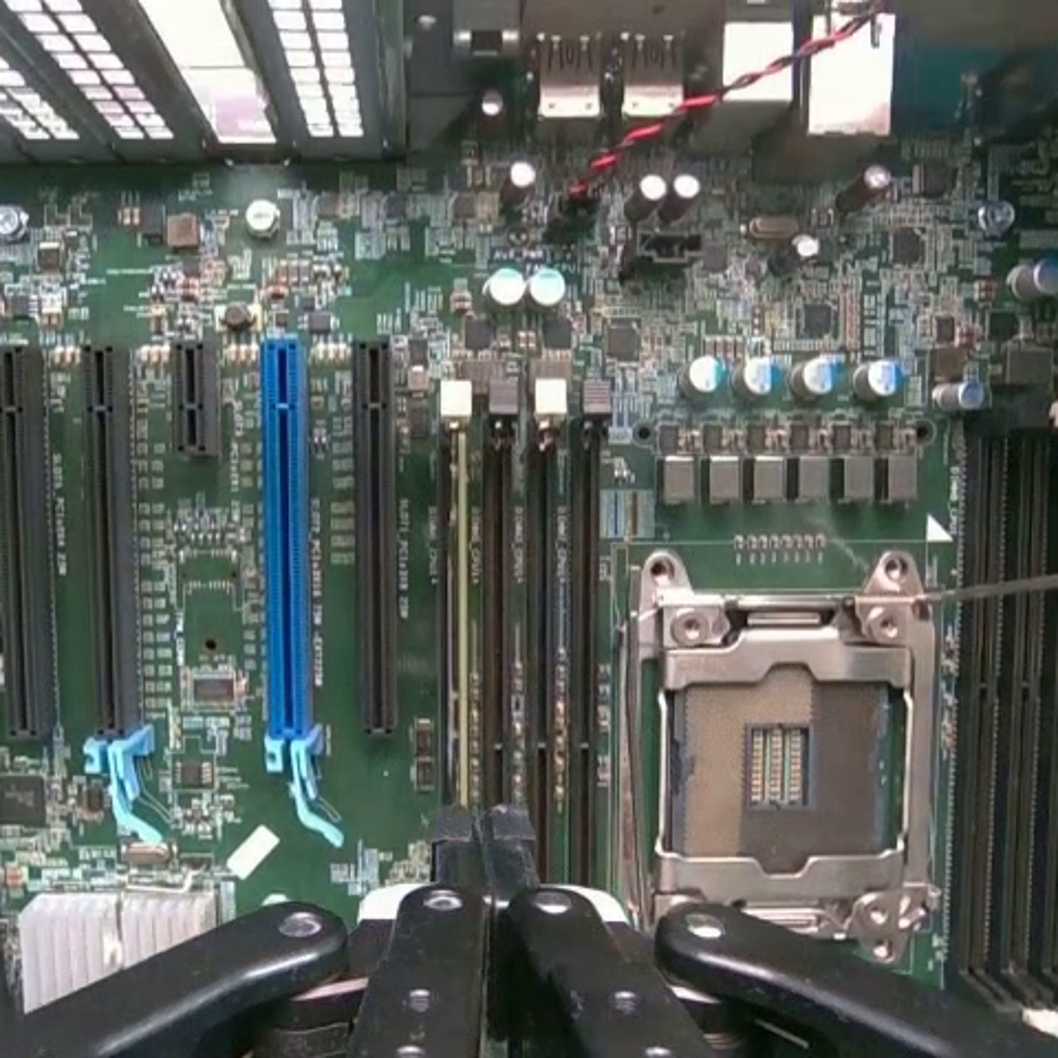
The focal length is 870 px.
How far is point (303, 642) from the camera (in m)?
0.201
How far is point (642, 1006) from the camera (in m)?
0.077
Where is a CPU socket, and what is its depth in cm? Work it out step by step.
Position in the image: (787, 748)
Edges: (660, 756), (933, 756)
Size in the image = 933 - 660 = 273 px
Physical size ≈ 6.7 cm
Depth = focal length × physical size / size in the image = 870 × 6.7 / 273 = 21.4 cm
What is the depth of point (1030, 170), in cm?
20.1
